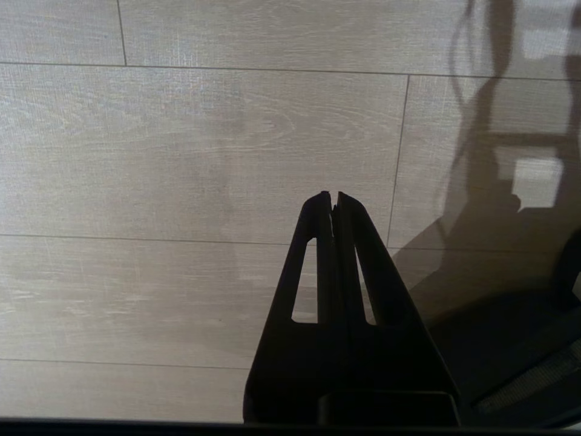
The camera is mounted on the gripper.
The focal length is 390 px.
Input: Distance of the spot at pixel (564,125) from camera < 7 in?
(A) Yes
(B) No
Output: (B) No
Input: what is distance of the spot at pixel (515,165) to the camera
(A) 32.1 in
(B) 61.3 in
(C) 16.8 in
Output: (C) 16.8 in
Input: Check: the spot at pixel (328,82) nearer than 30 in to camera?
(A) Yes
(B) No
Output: (A) Yes
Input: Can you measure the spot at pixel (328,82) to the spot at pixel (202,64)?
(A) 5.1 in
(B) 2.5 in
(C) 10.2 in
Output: (A) 5.1 in
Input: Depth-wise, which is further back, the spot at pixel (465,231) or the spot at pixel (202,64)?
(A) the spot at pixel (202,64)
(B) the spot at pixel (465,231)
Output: (B) the spot at pixel (465,231)
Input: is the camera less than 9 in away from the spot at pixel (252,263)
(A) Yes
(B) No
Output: (B) No
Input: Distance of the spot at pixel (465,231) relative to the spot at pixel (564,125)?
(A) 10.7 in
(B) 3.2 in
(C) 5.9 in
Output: (C) 5.9 in
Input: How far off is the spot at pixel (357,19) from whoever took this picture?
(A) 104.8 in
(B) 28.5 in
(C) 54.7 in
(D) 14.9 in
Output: (D) 14.9 in
